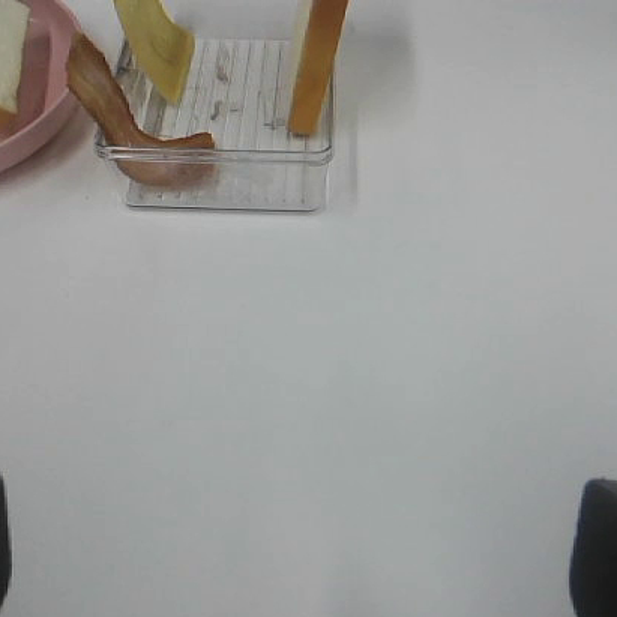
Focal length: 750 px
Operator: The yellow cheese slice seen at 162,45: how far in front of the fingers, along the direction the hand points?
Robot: 434 millimetres
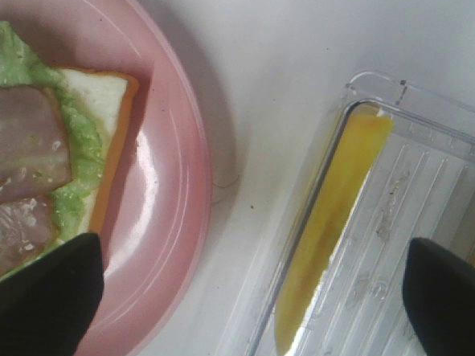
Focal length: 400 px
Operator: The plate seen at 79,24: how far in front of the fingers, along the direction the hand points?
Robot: 86 millimetres
